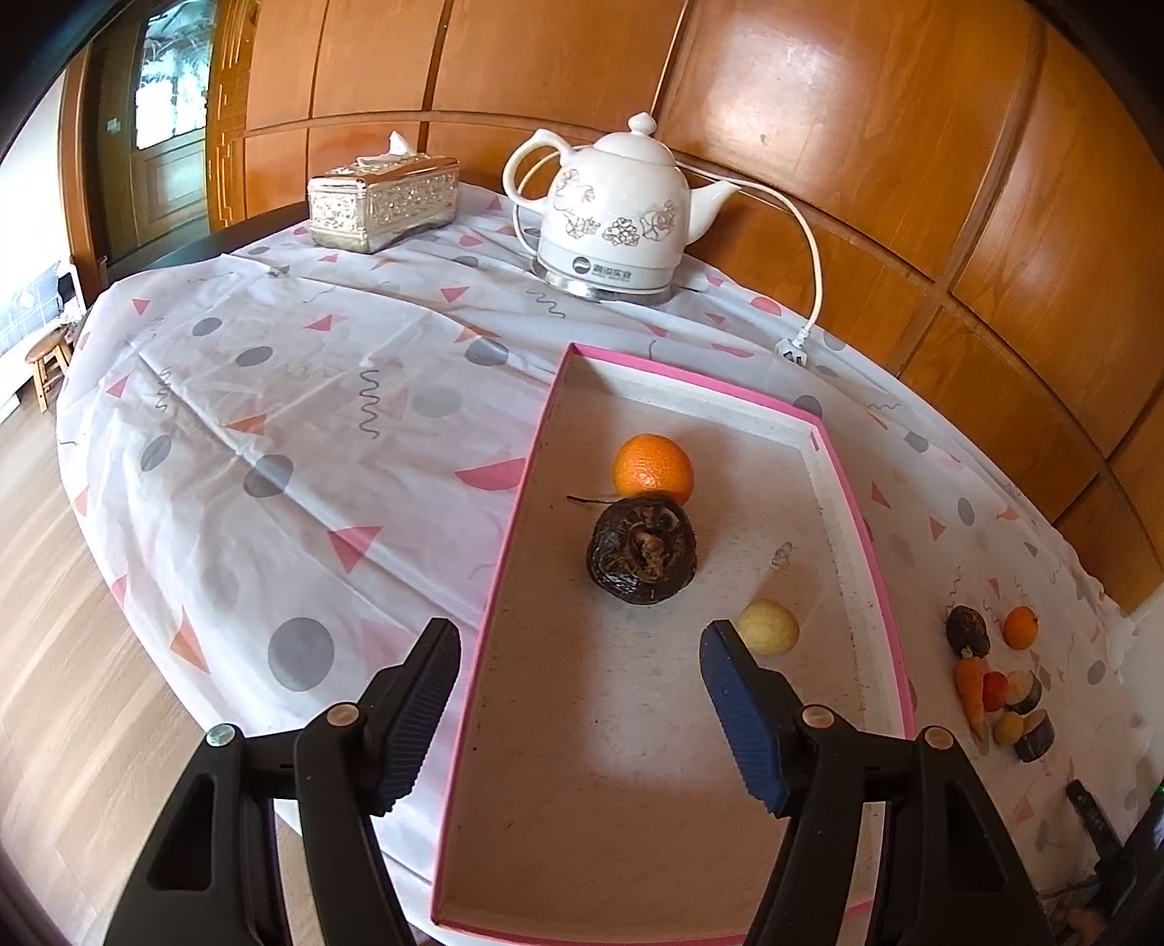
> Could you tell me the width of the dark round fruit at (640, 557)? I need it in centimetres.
4.5 centimetres
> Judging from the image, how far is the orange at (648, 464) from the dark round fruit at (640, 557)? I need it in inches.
1.8 inches
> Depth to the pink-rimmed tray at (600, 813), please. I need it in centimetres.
12.9 centimetres
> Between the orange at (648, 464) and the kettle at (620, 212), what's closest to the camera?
The orange
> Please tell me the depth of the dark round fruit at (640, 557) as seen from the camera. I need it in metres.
0.174 metres
